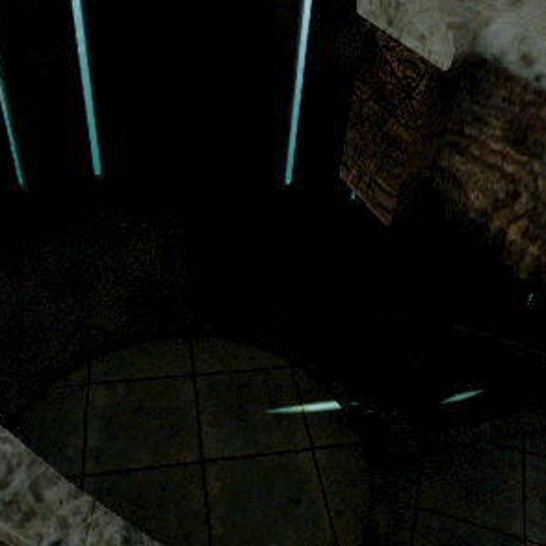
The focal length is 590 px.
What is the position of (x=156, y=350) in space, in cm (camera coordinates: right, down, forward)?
(-119, 83, 627)

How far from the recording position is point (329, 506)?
5.02 m

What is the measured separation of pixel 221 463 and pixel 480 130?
14.9 feet

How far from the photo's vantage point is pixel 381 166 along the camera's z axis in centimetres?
147

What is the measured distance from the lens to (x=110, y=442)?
536cm

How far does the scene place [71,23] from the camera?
6.77 m

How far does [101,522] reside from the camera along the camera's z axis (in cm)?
210

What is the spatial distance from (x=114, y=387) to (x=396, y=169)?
5.00 metres

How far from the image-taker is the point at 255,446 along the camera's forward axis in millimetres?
5433

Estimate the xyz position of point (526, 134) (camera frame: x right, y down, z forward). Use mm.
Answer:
(516, -276, 1185)

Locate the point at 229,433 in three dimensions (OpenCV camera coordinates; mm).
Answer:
(-390, 1516, 5525)

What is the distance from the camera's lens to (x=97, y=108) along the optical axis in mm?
7484

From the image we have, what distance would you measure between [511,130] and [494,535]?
4.70 meters

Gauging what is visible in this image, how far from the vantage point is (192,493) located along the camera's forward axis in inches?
198

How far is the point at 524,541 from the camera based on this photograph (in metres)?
4.88

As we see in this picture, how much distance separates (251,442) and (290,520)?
0.83 m

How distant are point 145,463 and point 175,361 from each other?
1.22 metres
